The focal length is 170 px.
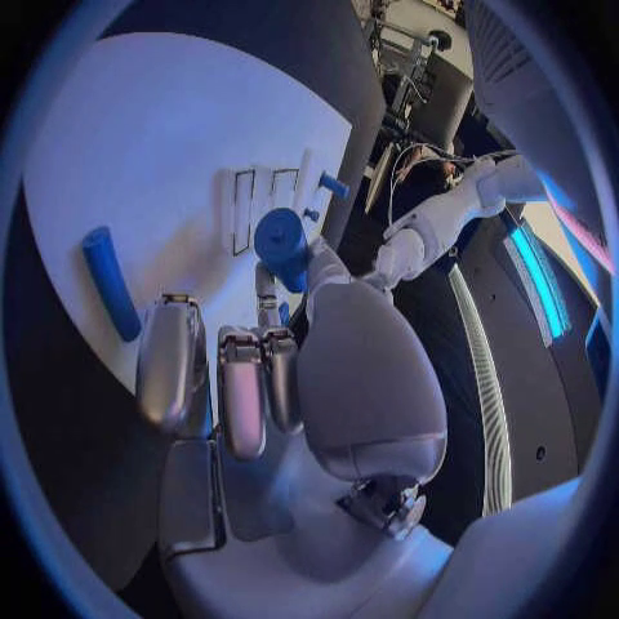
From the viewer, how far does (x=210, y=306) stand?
0.152 meters

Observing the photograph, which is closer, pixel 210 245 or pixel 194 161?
pixel 194 161

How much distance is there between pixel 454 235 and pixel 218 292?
47.5cm

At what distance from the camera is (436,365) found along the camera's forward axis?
3.918ft

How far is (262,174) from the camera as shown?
0.116 metres

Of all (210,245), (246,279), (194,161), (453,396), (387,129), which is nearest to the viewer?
(194,161)

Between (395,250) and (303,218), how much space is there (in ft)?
0.704

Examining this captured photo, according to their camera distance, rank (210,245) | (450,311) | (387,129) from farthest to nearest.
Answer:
(450,311), (387,129), (210,245)

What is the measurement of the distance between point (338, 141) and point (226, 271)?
0.240 meters

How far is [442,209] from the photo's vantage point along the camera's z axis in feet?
0.997

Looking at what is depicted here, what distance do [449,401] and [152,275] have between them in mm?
1686

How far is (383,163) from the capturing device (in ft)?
3.869

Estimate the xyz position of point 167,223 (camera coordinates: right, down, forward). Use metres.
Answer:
(-0.083, -0.041, 0.079)

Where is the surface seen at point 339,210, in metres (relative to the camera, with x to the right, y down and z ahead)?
(0.102, -0.232, 0.472)

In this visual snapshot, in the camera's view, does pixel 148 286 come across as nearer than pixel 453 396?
Yes

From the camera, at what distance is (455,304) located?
1.904 m

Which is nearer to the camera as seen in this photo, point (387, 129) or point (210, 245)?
point (210, 245)

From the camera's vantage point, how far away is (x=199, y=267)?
0.392 feet

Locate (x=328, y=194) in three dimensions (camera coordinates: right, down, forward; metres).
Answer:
(0.043, -0.174, 0.297)

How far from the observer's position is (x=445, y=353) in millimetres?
1304

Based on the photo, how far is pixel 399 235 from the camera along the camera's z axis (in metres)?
0.334

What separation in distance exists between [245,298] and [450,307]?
253.6cm

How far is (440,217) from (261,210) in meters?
0.398
